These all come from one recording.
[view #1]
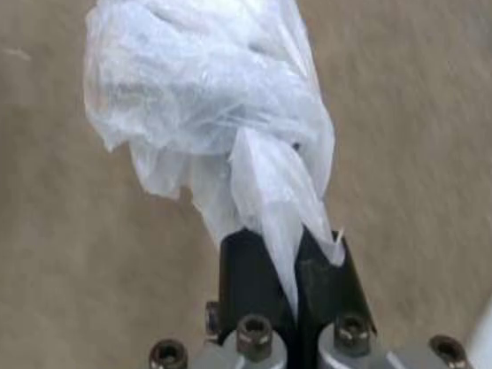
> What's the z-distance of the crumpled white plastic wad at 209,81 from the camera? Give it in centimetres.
11.1
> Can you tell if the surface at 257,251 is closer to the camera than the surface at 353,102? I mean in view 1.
Yes.
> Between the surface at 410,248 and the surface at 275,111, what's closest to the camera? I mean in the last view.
surface at 275,111
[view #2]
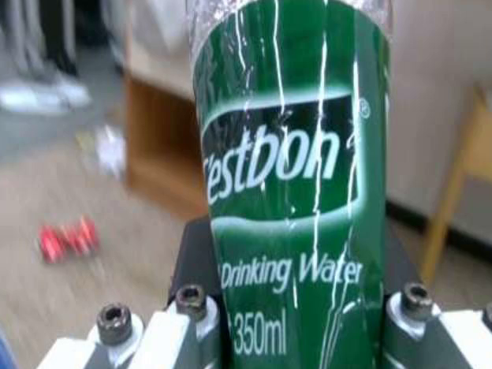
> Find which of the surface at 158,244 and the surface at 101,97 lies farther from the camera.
surface at 101,97
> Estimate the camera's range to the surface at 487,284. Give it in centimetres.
109.4
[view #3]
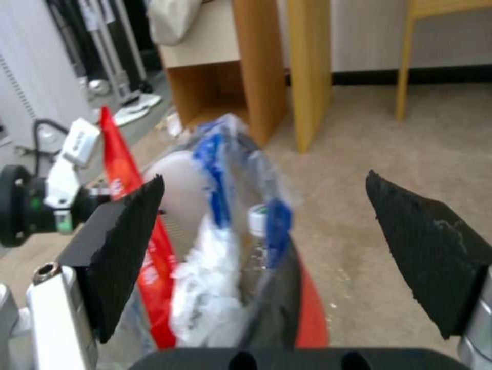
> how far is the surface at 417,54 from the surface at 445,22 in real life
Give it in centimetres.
10.9
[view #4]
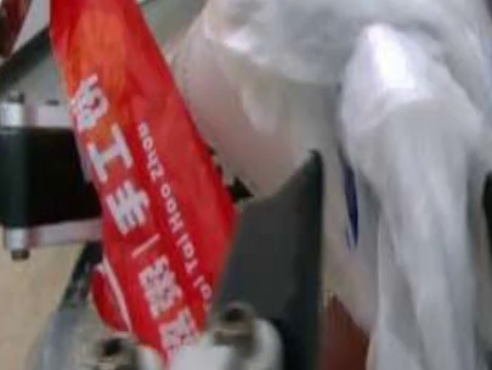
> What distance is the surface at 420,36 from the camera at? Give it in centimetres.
11.2
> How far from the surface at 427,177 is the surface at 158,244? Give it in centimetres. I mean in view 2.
85.5
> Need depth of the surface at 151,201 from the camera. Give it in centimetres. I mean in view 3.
11.3
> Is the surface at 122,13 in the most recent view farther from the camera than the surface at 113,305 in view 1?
No.
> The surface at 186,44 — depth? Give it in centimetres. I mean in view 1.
11.1
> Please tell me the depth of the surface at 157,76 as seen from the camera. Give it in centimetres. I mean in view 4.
21.1
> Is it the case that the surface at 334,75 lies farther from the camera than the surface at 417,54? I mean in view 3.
Yes.
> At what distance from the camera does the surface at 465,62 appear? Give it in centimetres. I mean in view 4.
11.4
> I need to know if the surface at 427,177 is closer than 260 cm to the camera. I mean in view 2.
Yes.
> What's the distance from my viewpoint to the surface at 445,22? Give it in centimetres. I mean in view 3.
92.5
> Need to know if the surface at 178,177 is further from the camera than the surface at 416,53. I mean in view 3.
No.
